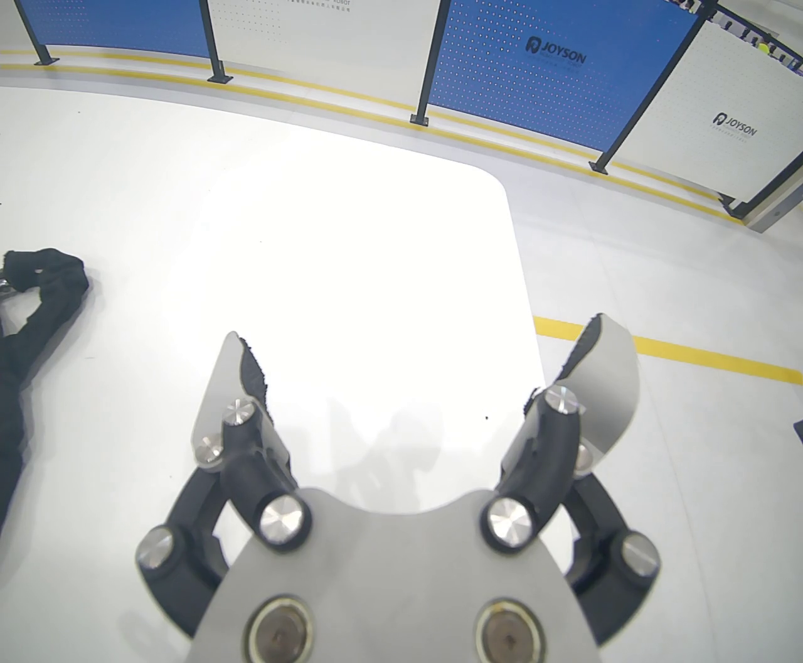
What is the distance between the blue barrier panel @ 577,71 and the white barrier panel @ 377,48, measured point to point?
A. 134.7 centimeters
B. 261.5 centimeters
A. 134.7 centimeters
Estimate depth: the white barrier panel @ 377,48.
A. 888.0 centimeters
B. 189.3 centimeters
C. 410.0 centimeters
B. 189.3 centimeters
